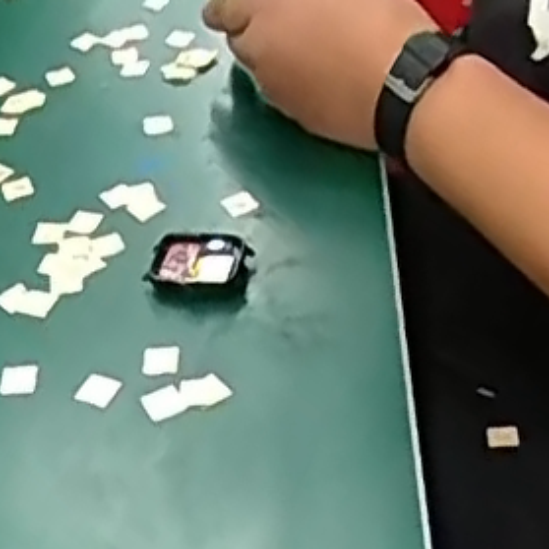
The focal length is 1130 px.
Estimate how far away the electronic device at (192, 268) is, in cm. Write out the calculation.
Endpoints: (146, 272), (251, 272)
True size ≈ 5.0 cm
Apparent size = 251 − 146 = 105 px
Distance = focal length × true size / apparent size = 1130 × 5.0 / 105 = 53.8 cm
